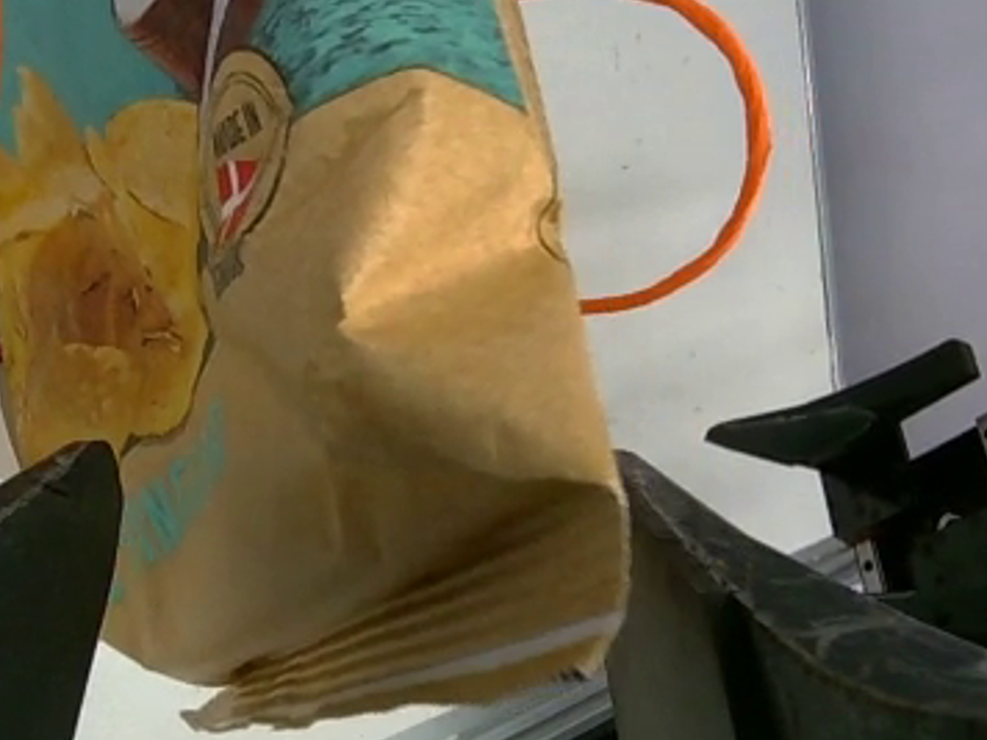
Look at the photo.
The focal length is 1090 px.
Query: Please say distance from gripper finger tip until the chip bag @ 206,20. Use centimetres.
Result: The chip bag sits 6.1 cm from the gripper's fingertips.
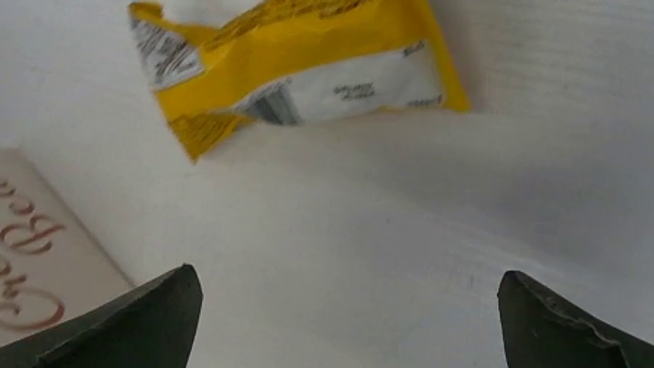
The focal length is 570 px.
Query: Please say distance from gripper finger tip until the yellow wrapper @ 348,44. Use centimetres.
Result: The yellow wrapper sits 7.5 cm from the gripper's fingertips.
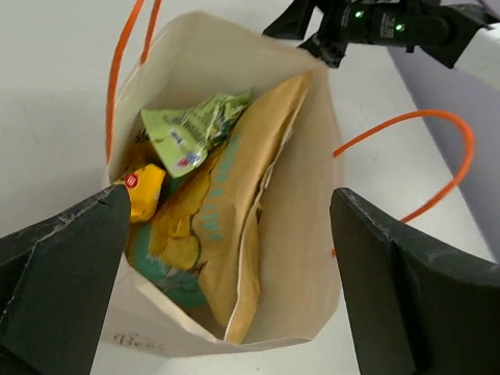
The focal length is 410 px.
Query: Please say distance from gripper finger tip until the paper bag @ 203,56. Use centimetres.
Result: The paper bag @ 203,56 sits 20.4 cm from the gripper's fingertips.
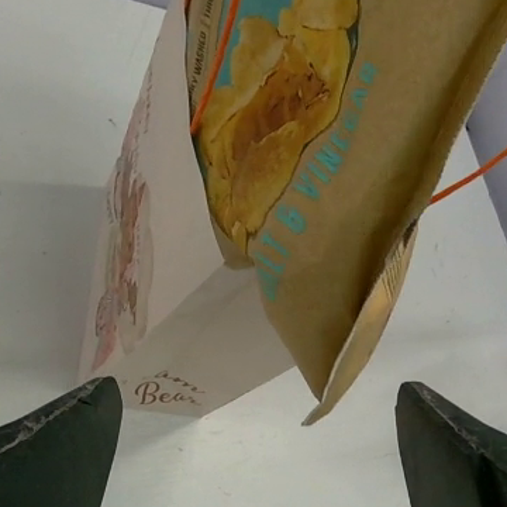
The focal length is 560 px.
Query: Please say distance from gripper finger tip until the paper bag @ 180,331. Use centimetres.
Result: The paper bag @ 180,331 sits 15.4 cm from the gripper's fingertips.
